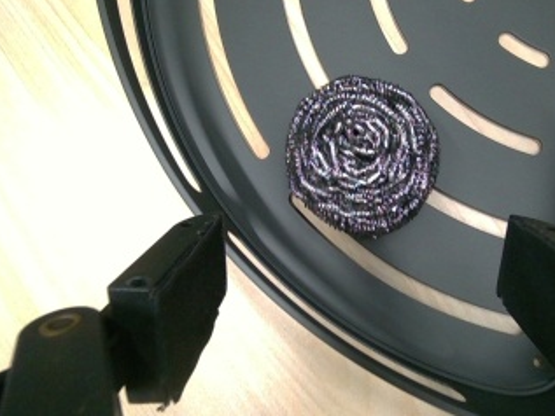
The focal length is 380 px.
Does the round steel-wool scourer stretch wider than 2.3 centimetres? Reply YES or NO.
YES
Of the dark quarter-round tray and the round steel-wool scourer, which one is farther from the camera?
the dark quarter-round tray
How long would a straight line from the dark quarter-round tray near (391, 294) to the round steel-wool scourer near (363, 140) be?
7.4 centimetres
